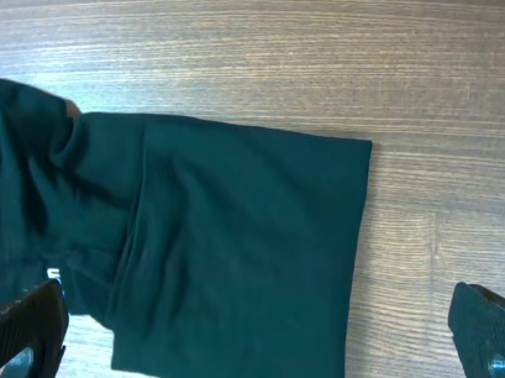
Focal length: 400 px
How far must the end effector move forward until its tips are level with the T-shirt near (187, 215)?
approx. 0.201 meters
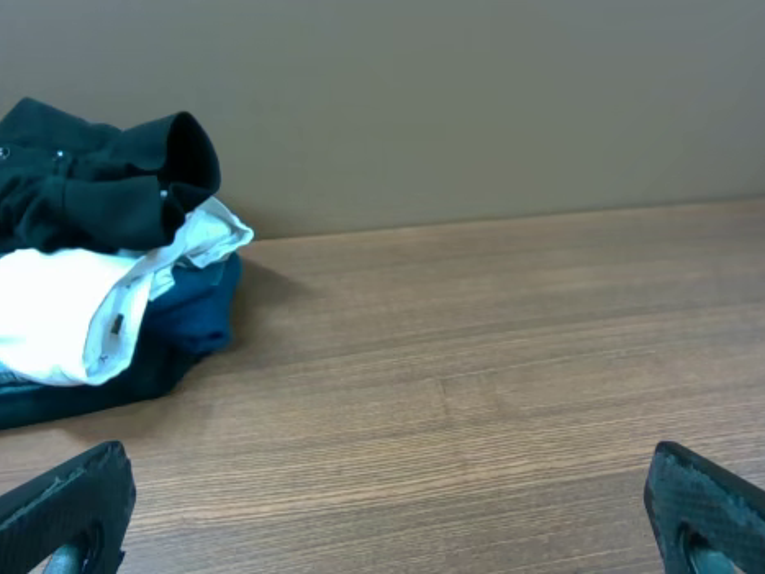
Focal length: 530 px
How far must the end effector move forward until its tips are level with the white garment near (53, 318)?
approx. 0.200 meters
